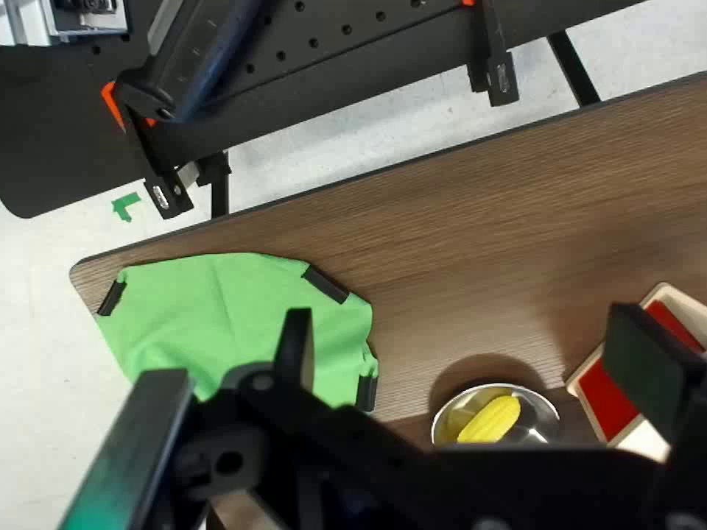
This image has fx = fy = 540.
Could you check if the spot at pixel column 502, row 218 is closer to the camera than 300 millimetres? no
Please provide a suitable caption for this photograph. A robotic gripper is positioned above a wood-grain tabletop holding several items.
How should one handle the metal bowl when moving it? Grasp it by the rim and keep it level so that its contents do not fall out.
How much larger is the depth of the spot at pixel column 81, row 238 than that of the yellow corn cob seen at column 492, row 419, in mm? Close to 773 millimetres.
From where this photo was taken, how far away is the spot at pixel column 668, row 278, in mm? Close to 499 millimetres.
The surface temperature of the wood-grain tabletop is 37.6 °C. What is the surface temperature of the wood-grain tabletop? The surface temperature of the wood-grain tabletop is 37.6 °C.
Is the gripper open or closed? It appears open.
In the actual world, the spot at pixel column 413, row 56 is how far from the yellow corn cob seen at column 492, row 419, in mm? About 373 millimetres.
